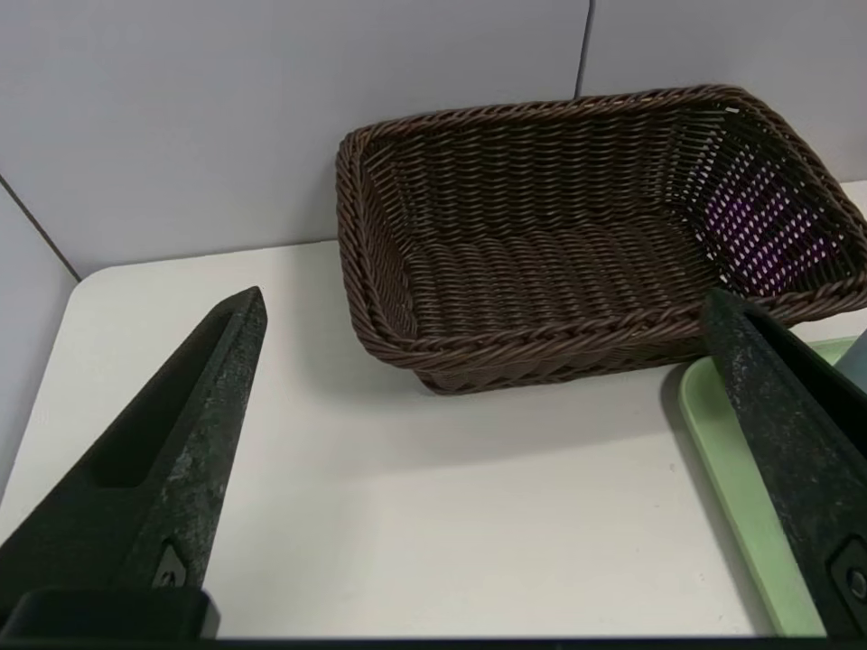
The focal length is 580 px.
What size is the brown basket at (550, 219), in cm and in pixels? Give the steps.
Physical span: about 29.6 cm
Edge pixels: (342, 265), (853, 205)
Span in the image = sqrt((853 - 342)^2 + (265 - 205)^2) = 515 px
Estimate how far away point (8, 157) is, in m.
0.389
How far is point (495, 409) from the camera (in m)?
0.377
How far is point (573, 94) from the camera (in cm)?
40.3
